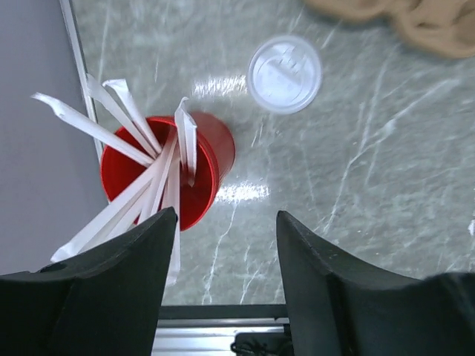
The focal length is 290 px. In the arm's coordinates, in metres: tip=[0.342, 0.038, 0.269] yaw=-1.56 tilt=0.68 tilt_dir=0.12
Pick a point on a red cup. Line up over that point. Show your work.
Red cup: pixel (213, 167)
Spot straight below the gripper: (250, 154)
Offset right in the picture: about -0.025 m
Offset up in the picture: about 0.006 m, ignoring height (the point only appears below the landing spot because of the viewpoint)
Picture right, in the arm's axes = (cos(yaw), sin(yaw)) = (cos(-1.56), sin(-1.56)) = (0.011, -1.000)
Picture up, in the arm's axes = (-sin(yaw), cos(yaw)) = (1.000, 0.011)
Move = offset right * picture right + offset up * picture up = -0.025 * (0.011, -1.000) + 0.006 * (1.000, 0.011) = (0.006, 0.025) m
Target = tip + move = (0.342, 0.038) + (0.006, 0.025) = (0.348, 0.063) m
Length of the move = sqrt(0.006^2 + 0.025^2) = 0.026 m
Already lined up (within 0.02 m)? 0.026 >= 0.02, so no
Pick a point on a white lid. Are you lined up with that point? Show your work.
White lid: pixel (284, 73)
Spot straight below the gripper: (250, 154)
Offset right in the picture: about 0.041 m
Offset up in the picture: about 0.104 m
Picture right, in the arm's axes = (cos(yaw), sin(yaw)) = (cos(-1.56), sin(-1.56)) = (0.011, -1.000)
Picture up, in the arm's axes = (-sin(yaw), cos(yaw)) = (1.000, 0.011)
Move = offset right * picture right + offset up * picture up = 0.041 * (0.011, -1.000) + 0.104 * (1.000, 0.011) = (0.104, -0.040) m
Target = tip + move = (0.342, 0.038) + (0.104, -0.040) = (0.446, -0.002) m
Length of the move = sqrt(0.104^2 + (-0.040)^2) = 0.111 m
Lined up (within 0.02 m)? 0.111 >= 0.02, so no
